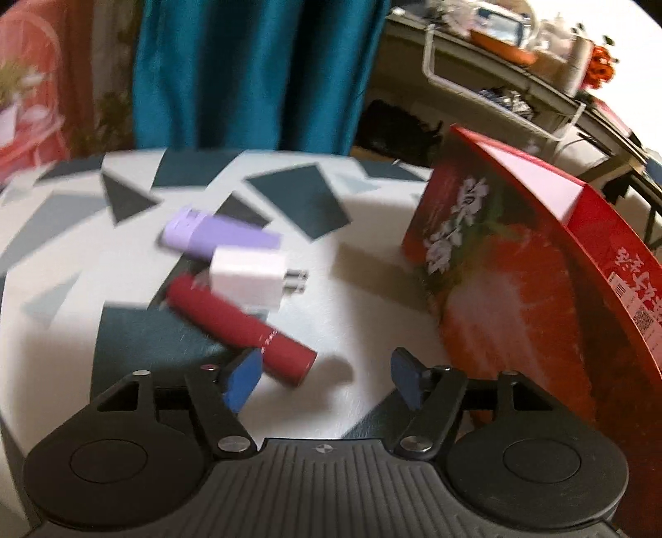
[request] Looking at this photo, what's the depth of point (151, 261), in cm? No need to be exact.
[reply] It's 21 centimetres away.
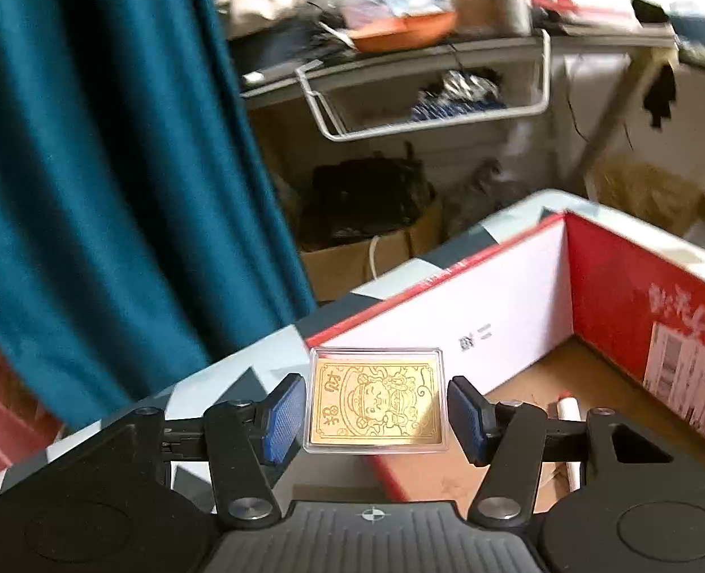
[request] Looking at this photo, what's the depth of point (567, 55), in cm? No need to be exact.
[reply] It's 48 centimetres away.
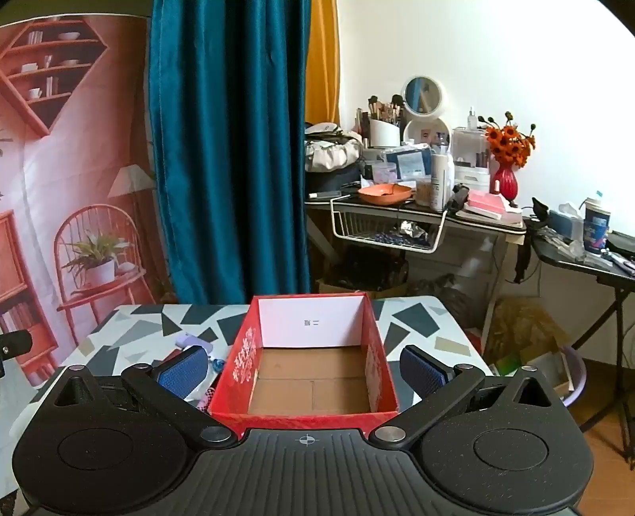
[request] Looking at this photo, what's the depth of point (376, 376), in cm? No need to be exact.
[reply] It's 43 centimetres away.
